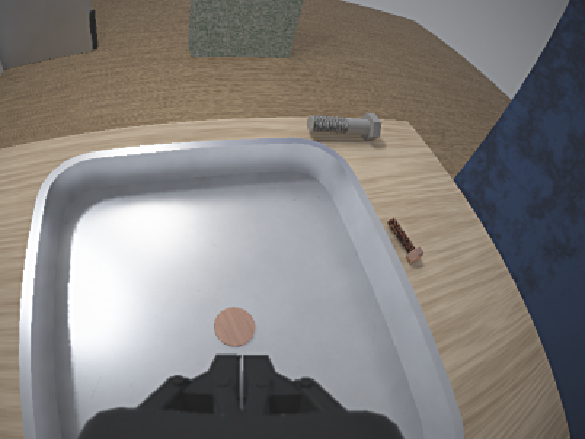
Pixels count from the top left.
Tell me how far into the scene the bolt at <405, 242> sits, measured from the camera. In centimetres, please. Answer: 23.0 centimetres
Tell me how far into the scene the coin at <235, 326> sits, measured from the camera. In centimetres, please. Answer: 16.4 centimetres
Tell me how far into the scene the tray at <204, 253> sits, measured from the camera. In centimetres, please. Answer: 18.7 centimetres
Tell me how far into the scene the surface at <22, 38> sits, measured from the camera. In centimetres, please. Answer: 131.4 centimetres
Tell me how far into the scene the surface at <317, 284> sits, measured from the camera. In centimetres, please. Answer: 19.5 centimetres
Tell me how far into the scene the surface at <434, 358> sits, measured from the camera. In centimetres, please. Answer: 15.2 centimetres
